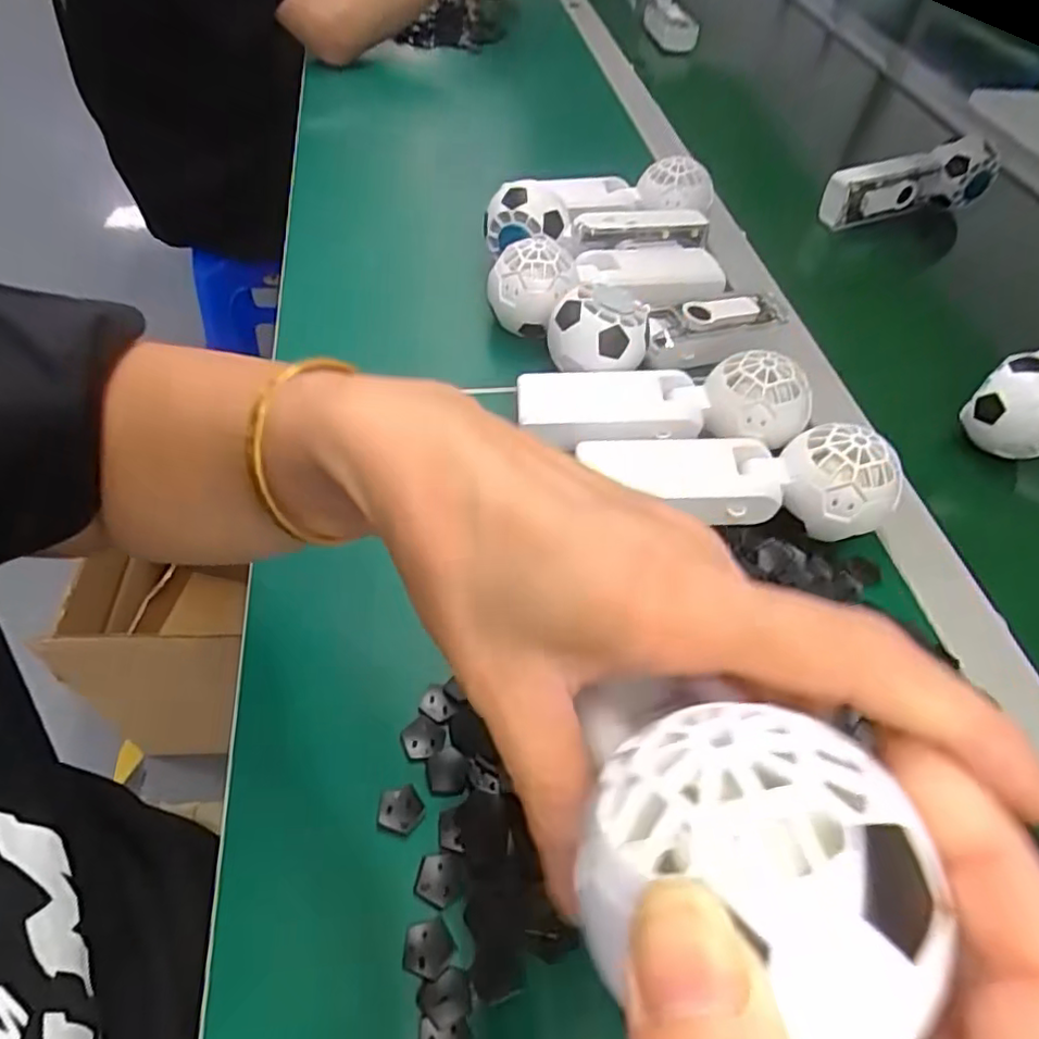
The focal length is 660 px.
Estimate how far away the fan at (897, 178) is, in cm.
60.7
